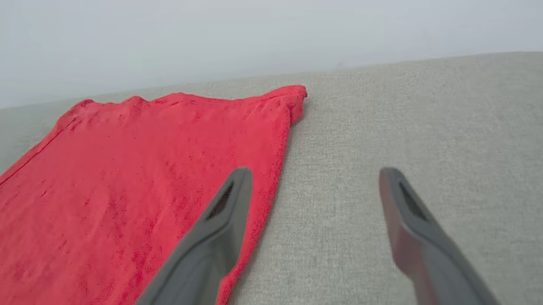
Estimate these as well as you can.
1. 41 cm — is the garment at (87, 241) closer than that to the camera?
yes
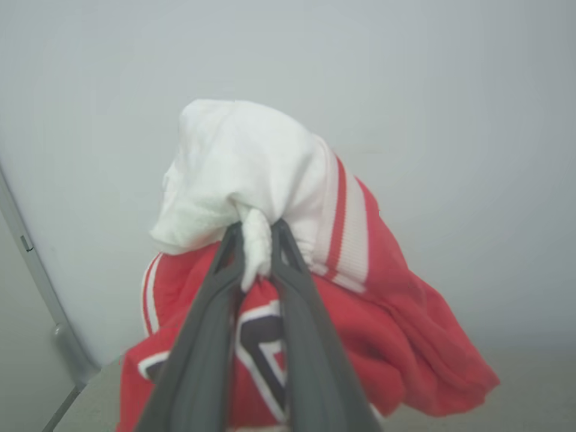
2. 80 cm — is the spot at (272, 39) closer than that to the camera?
yes
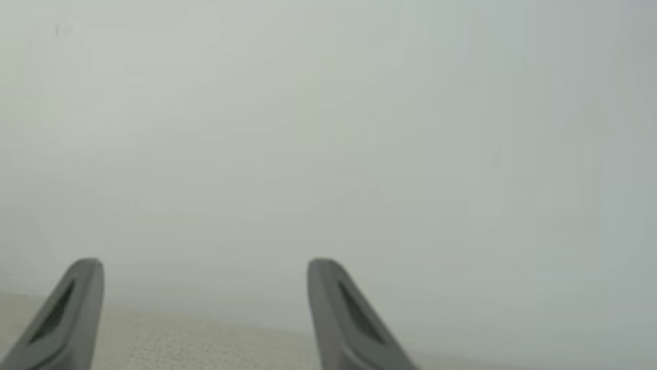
3. 94 cm — is the spot at (493, 181) closer than that to the camera?
yes
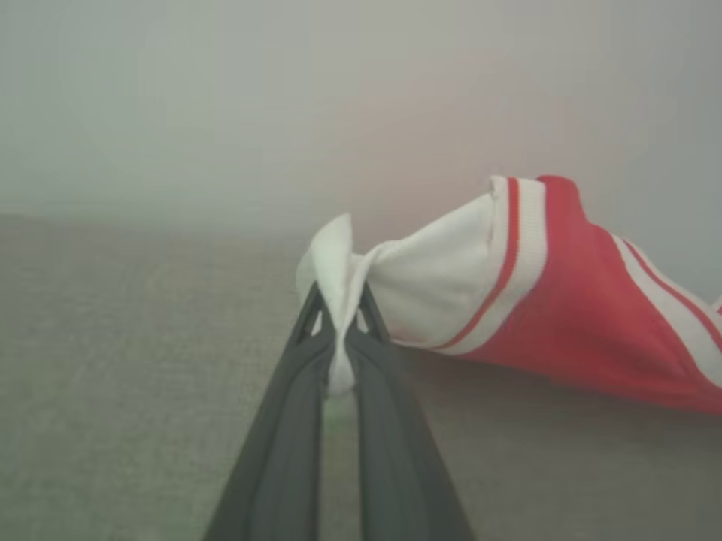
4. 20 cm — is the pale wall at (178, 98) closer than that to the camera?
no
